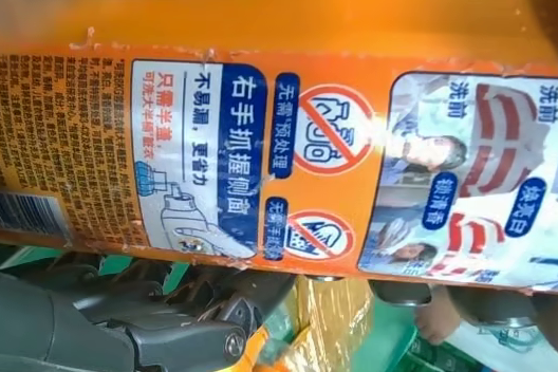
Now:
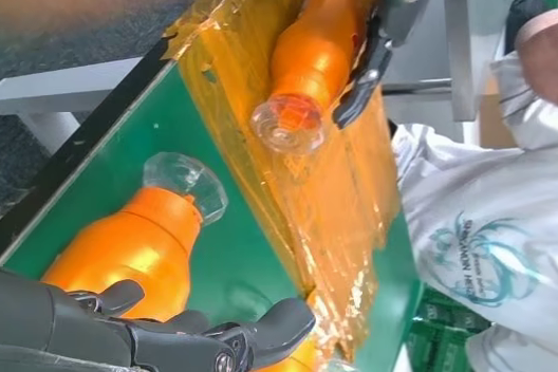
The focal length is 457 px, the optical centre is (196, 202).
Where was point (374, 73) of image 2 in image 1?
moved
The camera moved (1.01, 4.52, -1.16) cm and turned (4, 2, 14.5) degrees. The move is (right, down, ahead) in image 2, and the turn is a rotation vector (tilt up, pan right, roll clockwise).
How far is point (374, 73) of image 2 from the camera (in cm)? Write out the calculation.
In image 1: it moved, so can't triangulate
Depth by eye: about 38.4 cm
